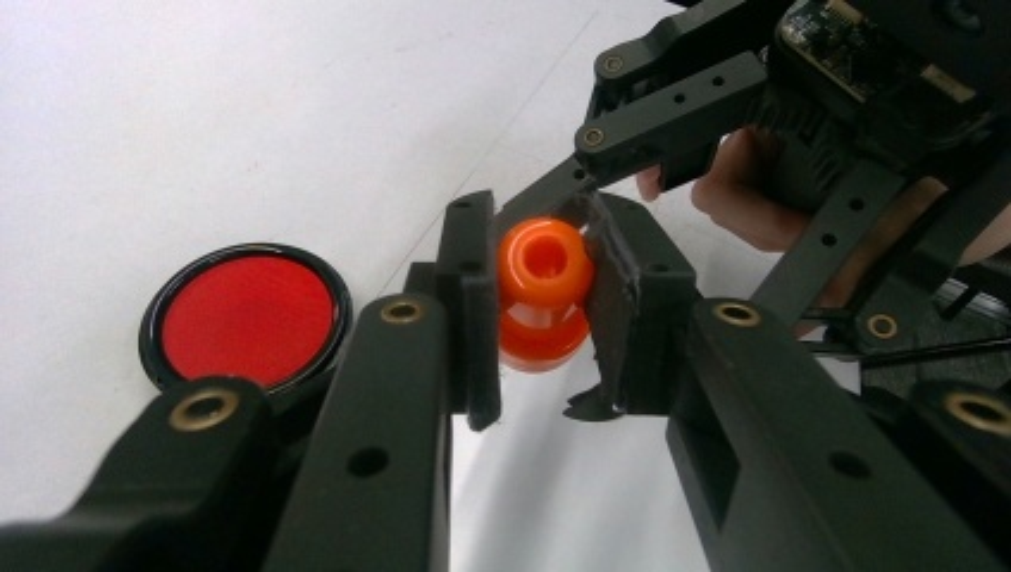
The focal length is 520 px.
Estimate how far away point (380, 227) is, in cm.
23.0
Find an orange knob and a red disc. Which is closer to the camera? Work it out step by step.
Orange knob: pixel (544, 268), depth ≈ 10.7 cm
Red disc: pixel (251, 315), depth ≈ 18.1 cm
Compare the depths: 10.7 < 18.1
Closer to the camera: orange knob
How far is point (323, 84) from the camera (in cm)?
28.2
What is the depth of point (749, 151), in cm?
17.0
